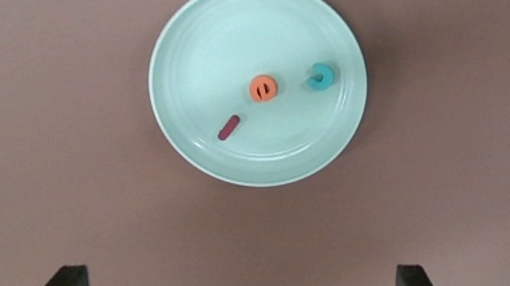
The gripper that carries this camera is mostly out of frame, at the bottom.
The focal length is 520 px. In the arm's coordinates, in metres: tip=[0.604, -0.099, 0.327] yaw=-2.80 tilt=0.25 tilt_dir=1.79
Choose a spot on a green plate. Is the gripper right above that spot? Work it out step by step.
Green plate: at (248, 28)
Where the gripper would land: (276, 30)
Offset right in the image ≈ -0.026 m
Offset up in the image ≈ 0.003 m
Image right, in the arm's axes = (cos(yaw), sin(yaw)) = (cos(-2.80), sin(-2.80)) = (-0.942, -0.335)
Image up, in the arm's axes = (-sin(yaw), cos(yaw)) = (0.335, -0.942)
Move = offset right × image right + offset up × image up = -0.026 × (-0.942, -0.335) + 0.003 × (0.335, -0.942) = (0.025, 0.006) m
New position = tip + move = (0.604, -0.099) + (0.025, 0.006) = (0.629, -0.093) m
Distance to move = √(0.025² + 0.006²) = 0.026 m
Lined up (within 0.02 m)? 0.026 ≥ 0.02, so no
